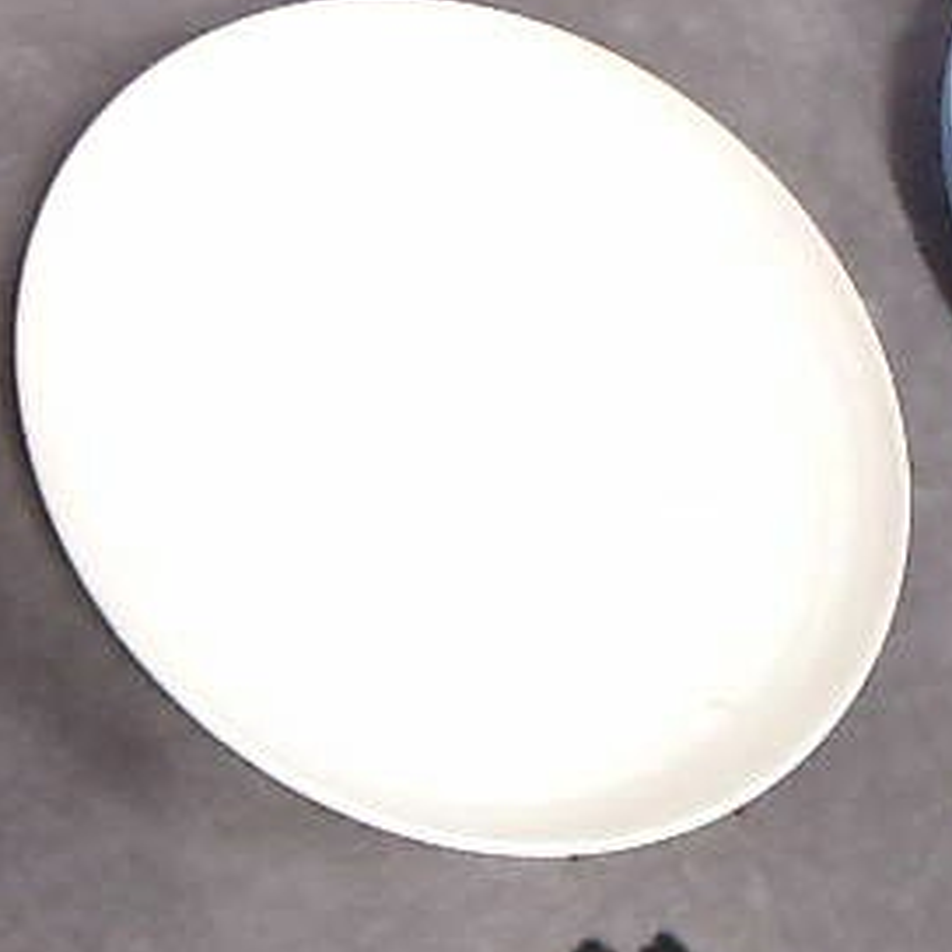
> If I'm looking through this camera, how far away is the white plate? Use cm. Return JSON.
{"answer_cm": 36.2}
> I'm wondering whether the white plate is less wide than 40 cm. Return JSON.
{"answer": true}
